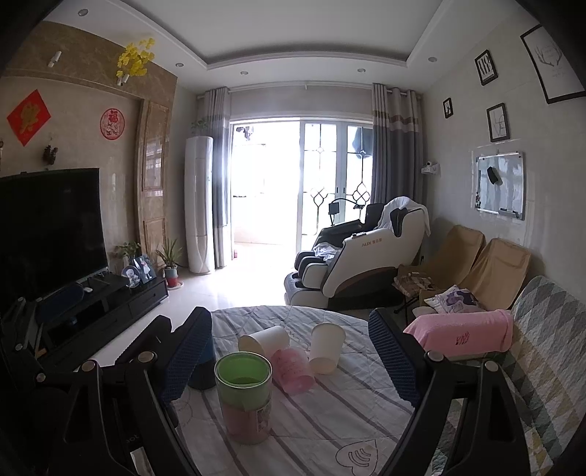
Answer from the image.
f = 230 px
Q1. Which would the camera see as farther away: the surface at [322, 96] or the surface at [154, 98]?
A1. the surface at [322, 96]

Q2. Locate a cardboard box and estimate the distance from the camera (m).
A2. This image doesn't seem to have a cardboard box in it.

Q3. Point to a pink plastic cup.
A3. [295, 370]

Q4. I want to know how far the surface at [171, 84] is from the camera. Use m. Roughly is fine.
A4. 1.8 meters

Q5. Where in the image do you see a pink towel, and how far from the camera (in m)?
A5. [465, 333], 0.7 meters

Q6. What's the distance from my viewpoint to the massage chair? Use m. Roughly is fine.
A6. 1.8 meters

